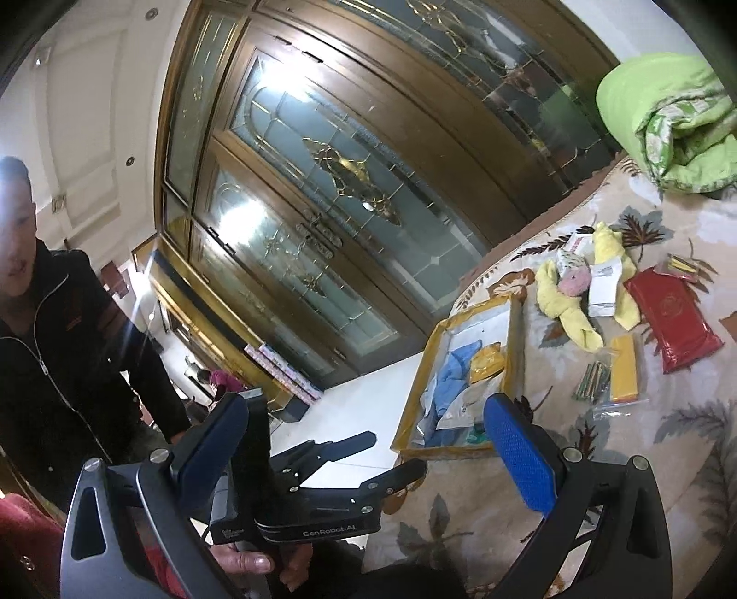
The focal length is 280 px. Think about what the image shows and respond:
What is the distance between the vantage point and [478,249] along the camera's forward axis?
3.721ft

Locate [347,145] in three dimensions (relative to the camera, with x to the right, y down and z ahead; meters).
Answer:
(-0.080, -0.721, 1.079)

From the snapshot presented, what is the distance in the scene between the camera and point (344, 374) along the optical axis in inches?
92.88

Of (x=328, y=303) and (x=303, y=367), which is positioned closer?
(x=328, y=303)

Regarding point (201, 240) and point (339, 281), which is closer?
point (339, 281)

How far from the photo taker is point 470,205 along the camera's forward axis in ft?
3.32

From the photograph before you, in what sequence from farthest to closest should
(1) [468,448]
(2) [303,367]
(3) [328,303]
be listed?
(2) [303,367] > (3) [328,303] > (1) [468,448]

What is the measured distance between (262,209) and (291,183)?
0.32 m

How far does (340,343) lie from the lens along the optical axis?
208.5 cm

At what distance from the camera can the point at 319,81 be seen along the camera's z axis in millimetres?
895

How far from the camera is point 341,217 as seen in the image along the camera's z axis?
1.35 m

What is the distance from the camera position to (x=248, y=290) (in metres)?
2.20

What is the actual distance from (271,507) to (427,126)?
44.65 inches

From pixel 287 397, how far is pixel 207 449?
117.07 inches

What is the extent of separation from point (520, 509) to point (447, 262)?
1159mm

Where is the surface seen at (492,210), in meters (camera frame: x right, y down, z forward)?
(0.493, -0.396, 0.980)

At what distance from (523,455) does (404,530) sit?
335mm

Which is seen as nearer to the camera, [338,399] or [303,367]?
[338,399]

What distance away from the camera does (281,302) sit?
208.8 cm

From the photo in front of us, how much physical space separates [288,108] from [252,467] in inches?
55.32

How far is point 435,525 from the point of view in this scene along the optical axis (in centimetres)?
27.0

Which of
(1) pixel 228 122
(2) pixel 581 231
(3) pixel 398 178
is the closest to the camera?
(2) pixel 581 231

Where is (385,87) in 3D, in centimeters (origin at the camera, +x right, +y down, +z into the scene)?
(7.6, -85.0, 82.7)
